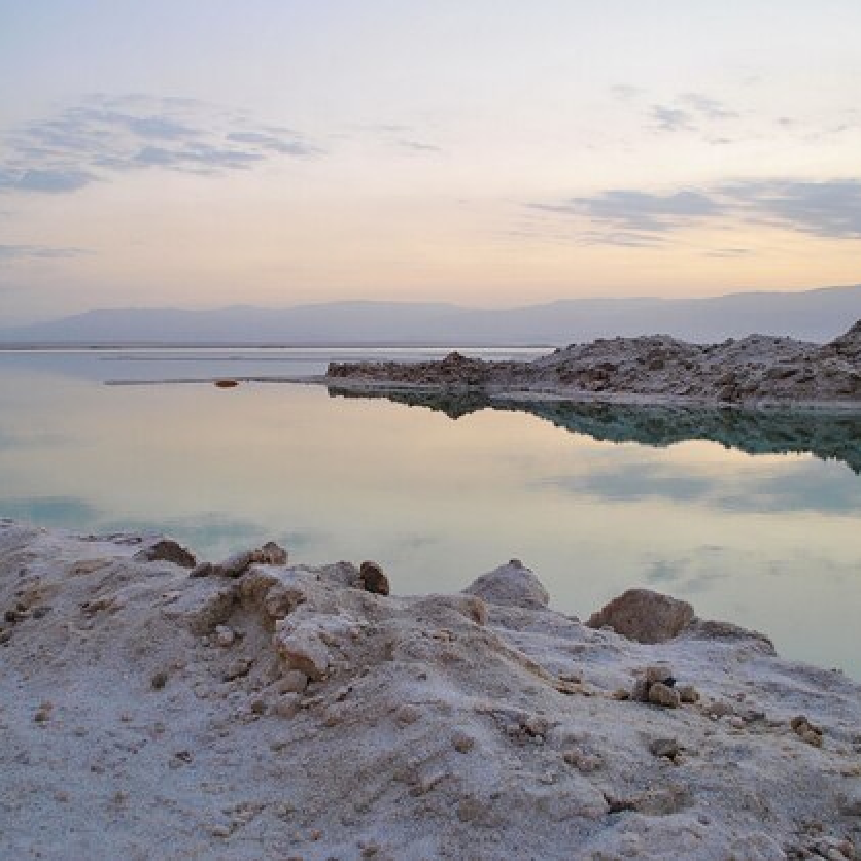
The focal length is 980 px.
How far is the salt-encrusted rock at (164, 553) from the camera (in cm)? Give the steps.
Endpoints: (138, 552), (197, 563)
Actual size: about 36.9 cm
Size in pixels = sqrt((197 - 138)^2 + (563 - 552)^2) = 60 px
Depth = focal length * actual size / size in pixels = 980 * 36.9 / 60 = 602.7 cm
